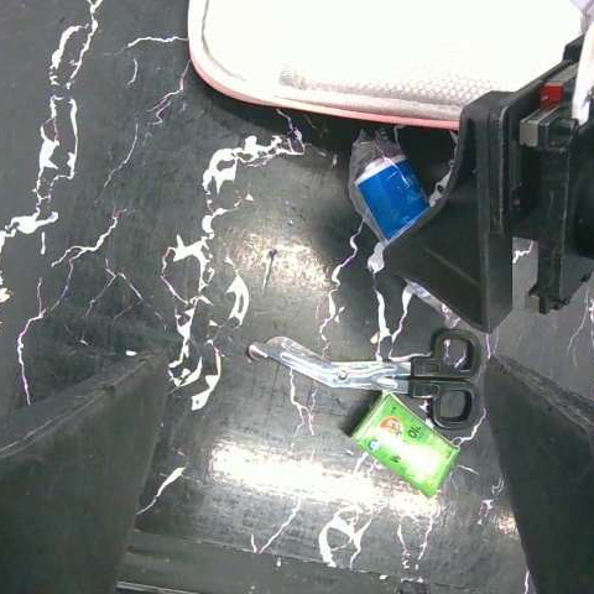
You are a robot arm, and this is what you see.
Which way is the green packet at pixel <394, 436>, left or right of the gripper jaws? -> Right.
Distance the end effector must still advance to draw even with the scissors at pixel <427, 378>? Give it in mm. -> 93 mm.
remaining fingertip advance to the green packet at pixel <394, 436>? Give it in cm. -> 5 cm.
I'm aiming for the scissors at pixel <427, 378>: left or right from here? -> Right.
